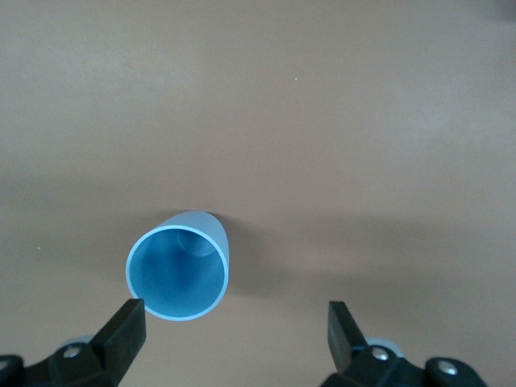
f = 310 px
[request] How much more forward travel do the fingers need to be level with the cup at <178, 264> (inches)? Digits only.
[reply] 6.1
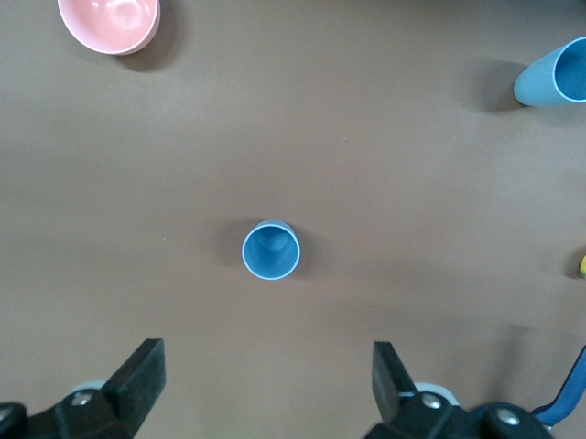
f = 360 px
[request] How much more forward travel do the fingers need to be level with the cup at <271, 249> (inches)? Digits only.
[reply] 16.6
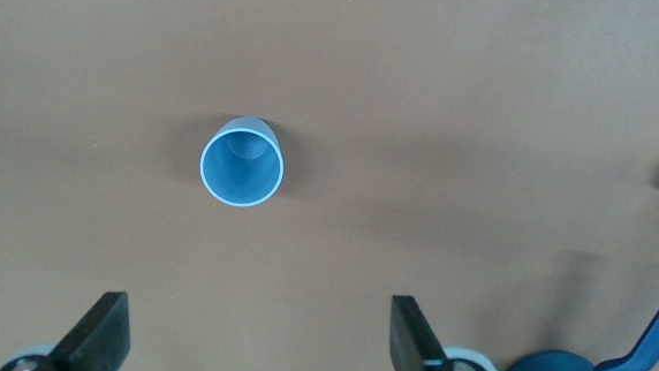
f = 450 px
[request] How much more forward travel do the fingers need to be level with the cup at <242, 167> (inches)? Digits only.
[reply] 13.7
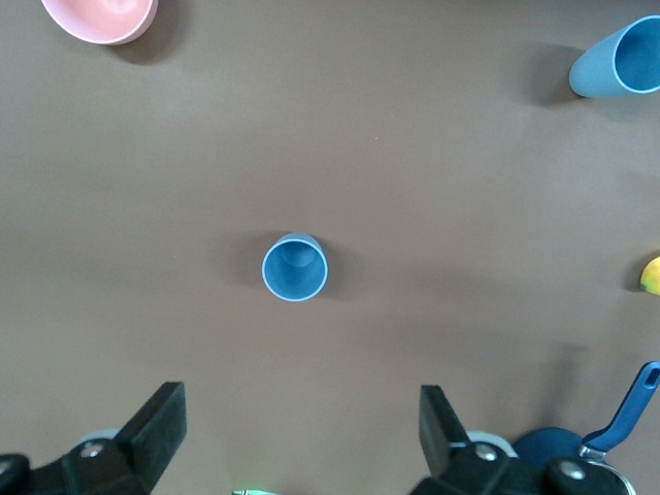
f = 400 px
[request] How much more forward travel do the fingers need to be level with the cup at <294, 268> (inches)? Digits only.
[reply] 16.5
